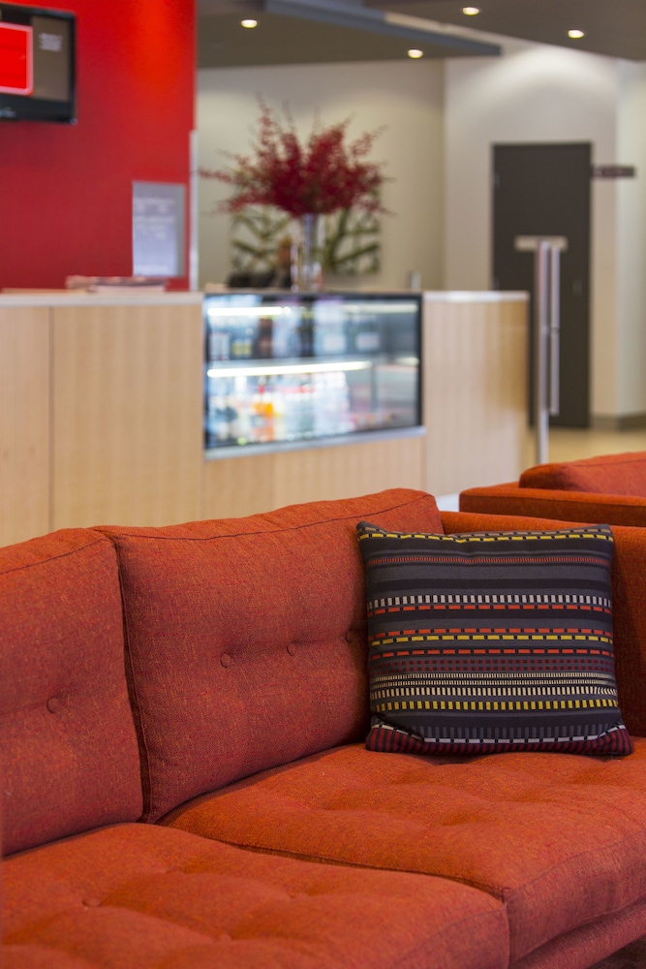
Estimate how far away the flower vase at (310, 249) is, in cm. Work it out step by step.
Edges: (309, 214), (306, 292)
Real size ≈ 38.2 cm
Size in the image = sqrt((309 - 306)^2 + (292 - 214)^2) = 78 px
Focal length ≈ 1290 px
Depth = focal length * real size / size in the image = 1290 * 38.2 / 78 = 631.8 cm
